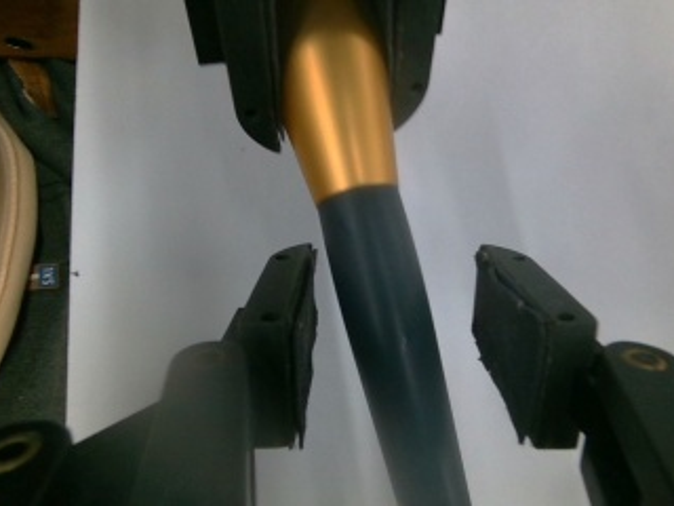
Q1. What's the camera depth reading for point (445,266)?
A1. 16.7 cm.

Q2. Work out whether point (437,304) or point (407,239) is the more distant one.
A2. Point (437,304).

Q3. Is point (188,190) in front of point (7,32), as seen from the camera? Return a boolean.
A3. True

